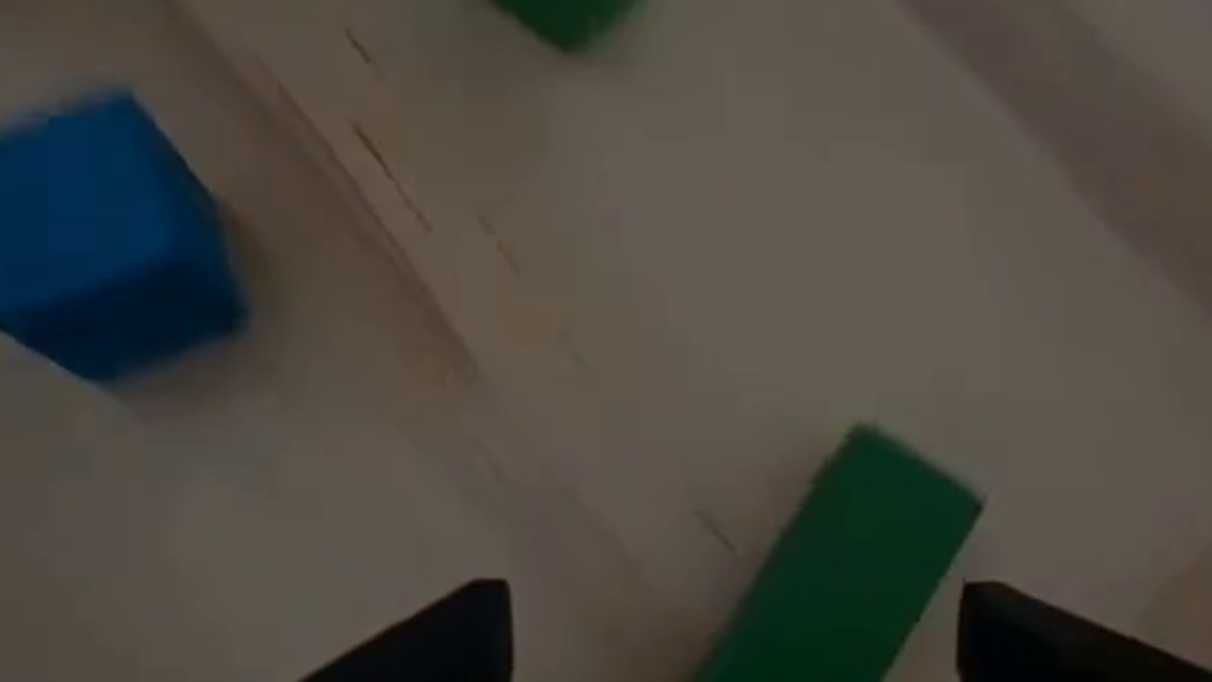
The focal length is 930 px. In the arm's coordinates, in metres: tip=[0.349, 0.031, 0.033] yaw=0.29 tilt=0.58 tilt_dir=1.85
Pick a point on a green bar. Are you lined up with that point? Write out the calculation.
Green bar: at (795, 663)
Where the gripper would land: (718, 625)
Gap right in the picture ≈ 0.012 m
Gap up in the picture ≈ -0.006 m
Picture right, in the arm's axes = (cos(yaw), sin(yaw)) = (cos(0.29), sin(0.29)) = (0.958, 0.286)
Picture up, in the arm's axes = (-sin(yaw), cos(yaw)) = (-0.286, 0.958)
Move = gap right × picture right + gap up × picture up = 0.012 × (0.958, 0.286) + (-0.006) × (-0.286, 0.958) = (0.013, -0.002) m
New position = tip + move = (0.349, 0.031) + (0.013, -0.002) = (0.362, 0.029) m
Distance to move = √(0.013² + (-0.002)²) = 0.013 m
Lined up (within 0.02 m)? 0.013 < 0.02, so yes
